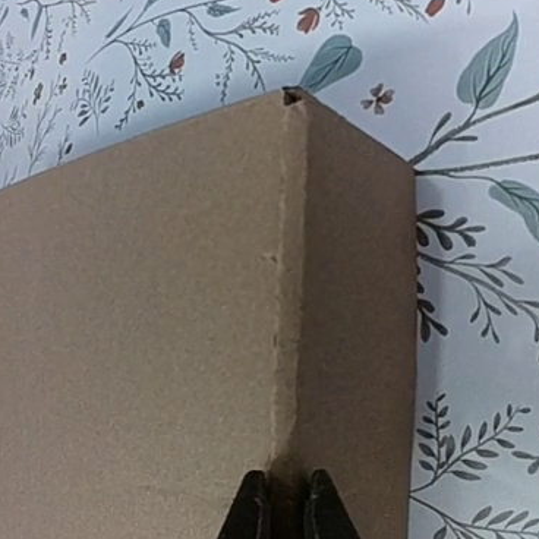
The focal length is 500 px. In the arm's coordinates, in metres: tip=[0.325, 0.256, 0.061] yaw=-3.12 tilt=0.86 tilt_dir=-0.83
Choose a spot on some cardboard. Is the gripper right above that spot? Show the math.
Cardboard: at (179, 312)
Going straight down, the gripper lands at: (286, 490)
Gap right in the picture ≈ -0.026 m
Gap up in the picture ≈ 0.038 m
Picture right, in the arm's axes = (cos(yaw), sin(yaw)) = (cos(-3.12), sin(-3.12)) = (-1.000, -0.022)
Picture up, in the arm's axes = (-sin(yaw), cos(yaw)) = (0.022, -1.000)
Move = gap right * picture right + gap up * picture up = -0.026 * (-1.000, -0.022) + 0.038 * (0.022, -1.000) = (0.027, -0.037) m
New position = tip + move = (0.325, 0.256) + (0.027, -0.037) = (0.352, 0.219) m
Length of the move = sqrt(0.027^2 + (-0.037)^2) = 0.046 m
Lined up (within 0.02 m)? 0.046 >= 0.02, so no
